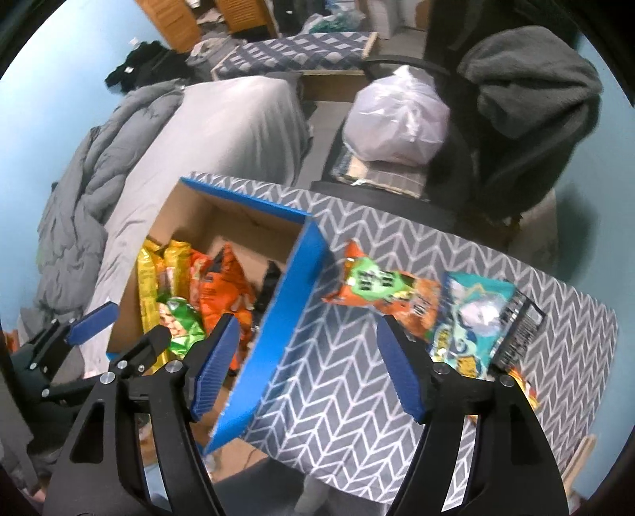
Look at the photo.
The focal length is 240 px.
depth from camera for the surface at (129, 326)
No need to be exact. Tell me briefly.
29 cm.
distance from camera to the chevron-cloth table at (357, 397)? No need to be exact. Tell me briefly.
The camera is 26 cm from the chevron-cloth table at (357, 397).
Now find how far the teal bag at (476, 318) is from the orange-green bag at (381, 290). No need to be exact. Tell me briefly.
11 cm
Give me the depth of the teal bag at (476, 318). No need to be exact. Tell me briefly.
21 cm from the camera.
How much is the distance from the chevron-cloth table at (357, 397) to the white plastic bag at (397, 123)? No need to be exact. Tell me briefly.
Best guess: 52 cm.
